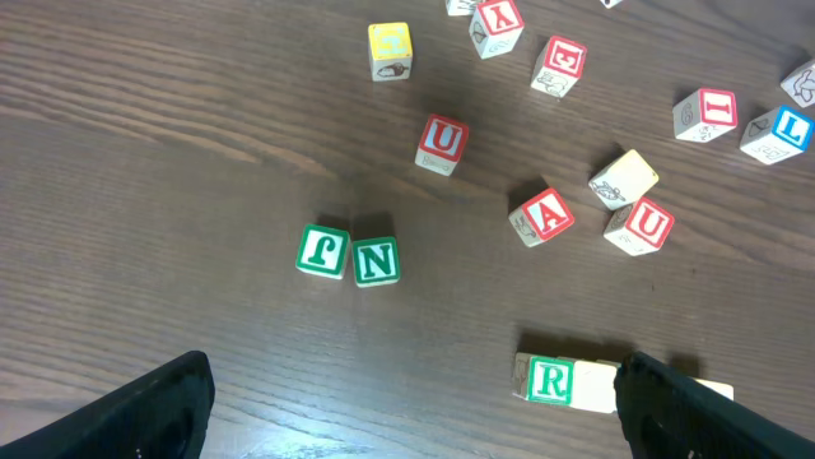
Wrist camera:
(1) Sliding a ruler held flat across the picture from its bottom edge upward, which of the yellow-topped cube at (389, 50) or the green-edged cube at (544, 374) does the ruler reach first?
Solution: the green-edged cube
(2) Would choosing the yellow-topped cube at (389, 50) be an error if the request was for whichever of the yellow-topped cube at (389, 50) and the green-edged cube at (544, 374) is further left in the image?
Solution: no
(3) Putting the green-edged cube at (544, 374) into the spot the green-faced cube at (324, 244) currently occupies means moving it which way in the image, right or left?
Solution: left
